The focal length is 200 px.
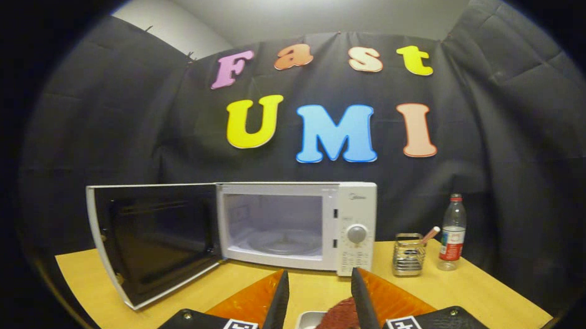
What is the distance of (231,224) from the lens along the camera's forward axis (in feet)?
1.659

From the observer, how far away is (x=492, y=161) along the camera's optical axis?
0.522 metres

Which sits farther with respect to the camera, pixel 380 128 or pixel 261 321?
pixel 380 128

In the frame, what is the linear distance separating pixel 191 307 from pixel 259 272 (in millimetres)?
202

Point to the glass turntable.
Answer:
(282,242)

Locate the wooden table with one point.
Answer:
[475, 298]

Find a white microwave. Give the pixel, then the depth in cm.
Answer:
(351, 205), 38.2 cm

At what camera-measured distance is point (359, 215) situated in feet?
1.233

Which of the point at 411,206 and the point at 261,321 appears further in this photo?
the point at 411,206

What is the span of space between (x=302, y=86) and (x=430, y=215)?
0.917m

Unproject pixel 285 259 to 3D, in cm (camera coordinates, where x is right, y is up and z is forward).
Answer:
(-2.3, -25.0, 42.6)

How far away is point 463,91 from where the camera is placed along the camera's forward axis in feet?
2.257

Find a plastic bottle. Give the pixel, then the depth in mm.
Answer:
(452,233), 335 mm

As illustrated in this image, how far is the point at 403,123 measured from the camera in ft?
2.639

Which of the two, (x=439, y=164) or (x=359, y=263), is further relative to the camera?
(x=439, y=164)

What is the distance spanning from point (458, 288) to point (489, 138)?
2.367 feet

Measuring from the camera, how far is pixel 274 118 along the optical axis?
0.973m

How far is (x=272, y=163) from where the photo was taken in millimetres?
923

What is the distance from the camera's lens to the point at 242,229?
0.538 m

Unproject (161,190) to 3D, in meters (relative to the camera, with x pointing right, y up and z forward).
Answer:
(-0.267, -0.049, 0.348)

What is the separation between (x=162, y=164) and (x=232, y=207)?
2.941 feet

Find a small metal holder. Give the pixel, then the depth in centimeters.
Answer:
[409,255], 35.1 centimeters
